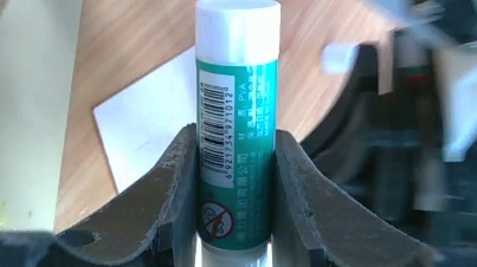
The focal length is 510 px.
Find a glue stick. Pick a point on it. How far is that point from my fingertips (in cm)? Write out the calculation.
Where the fingertips would meet: at (237, 139), depth ≈ 14.9 cm
Glue stick: at (238, 20), depth ≈ 10.8 cm
Forward = object depth − fingertip depth = 10.8 − 14.9 = -4.1 cm
Right of the fingertips ≈ 0.1 cm
Down from the fingertips ≈ -3.0 cm
Total distance = √(forward² + right² + down²) = √((-4.1)² + 0.1² + (-3.0)²) = 5.1 cm
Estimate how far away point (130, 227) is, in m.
0.079
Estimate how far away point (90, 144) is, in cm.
19.0
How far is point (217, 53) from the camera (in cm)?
11.1
